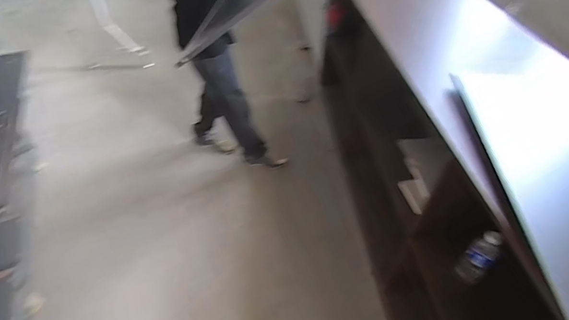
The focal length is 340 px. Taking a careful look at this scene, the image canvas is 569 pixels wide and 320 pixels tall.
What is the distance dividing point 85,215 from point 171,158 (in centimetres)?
58.2

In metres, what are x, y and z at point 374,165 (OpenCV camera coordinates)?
(0.407, 0.025, 1.533)

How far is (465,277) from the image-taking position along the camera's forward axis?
1035mm

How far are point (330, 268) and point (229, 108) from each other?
3.341ft

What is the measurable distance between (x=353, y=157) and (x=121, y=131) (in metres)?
1.627

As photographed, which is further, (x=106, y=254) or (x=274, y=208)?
(x=274, y=208)

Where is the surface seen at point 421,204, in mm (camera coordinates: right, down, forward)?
(489, 160, 1214)

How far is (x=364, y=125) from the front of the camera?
1599 millimetres

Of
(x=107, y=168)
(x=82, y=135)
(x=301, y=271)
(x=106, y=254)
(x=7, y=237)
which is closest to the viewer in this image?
(x=7, y=237)

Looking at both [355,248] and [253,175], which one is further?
[253,175]

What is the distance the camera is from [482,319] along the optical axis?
0.930m

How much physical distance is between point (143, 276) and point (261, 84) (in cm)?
153.2

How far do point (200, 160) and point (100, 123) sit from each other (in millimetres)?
897

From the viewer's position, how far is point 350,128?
1.753 meters

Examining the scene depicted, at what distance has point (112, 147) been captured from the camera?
7.229ft

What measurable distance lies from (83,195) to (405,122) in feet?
5.633

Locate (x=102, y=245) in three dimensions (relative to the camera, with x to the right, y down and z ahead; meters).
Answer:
(-0.910, 0.425, 1.703)

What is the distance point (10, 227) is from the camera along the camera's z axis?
3.571 feet

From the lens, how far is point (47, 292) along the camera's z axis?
4.808 ft

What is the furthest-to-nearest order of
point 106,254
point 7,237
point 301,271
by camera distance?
1. point 301,271
2. point 106,254
3. point 7,237

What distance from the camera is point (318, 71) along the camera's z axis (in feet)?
8.672

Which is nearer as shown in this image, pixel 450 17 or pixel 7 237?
pixel 7 237

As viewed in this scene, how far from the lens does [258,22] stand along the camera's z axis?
95.80 inches
